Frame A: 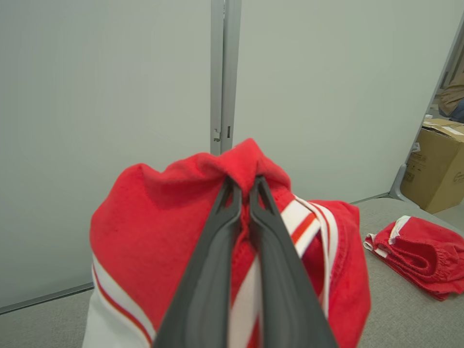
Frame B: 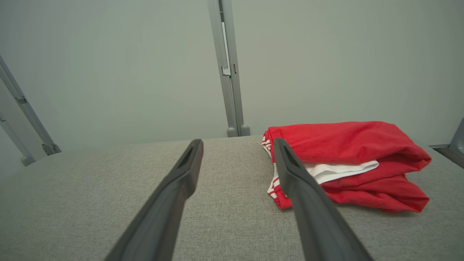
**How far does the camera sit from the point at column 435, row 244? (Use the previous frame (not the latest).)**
Depth: 0.365 m.

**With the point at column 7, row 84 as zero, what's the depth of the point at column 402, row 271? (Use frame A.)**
About 0.083 m.

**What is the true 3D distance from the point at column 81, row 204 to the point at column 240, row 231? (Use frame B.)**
0.268 m

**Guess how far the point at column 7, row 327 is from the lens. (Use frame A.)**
It's roughly 0.276 m from the lens.

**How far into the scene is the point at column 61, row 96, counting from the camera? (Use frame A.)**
It's 0.313 m away.

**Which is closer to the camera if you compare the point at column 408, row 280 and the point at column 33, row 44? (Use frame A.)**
Going with the point at column 33, row 44.

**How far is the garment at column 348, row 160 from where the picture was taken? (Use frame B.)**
0.233 m.

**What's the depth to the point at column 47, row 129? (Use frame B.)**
0.796 m.

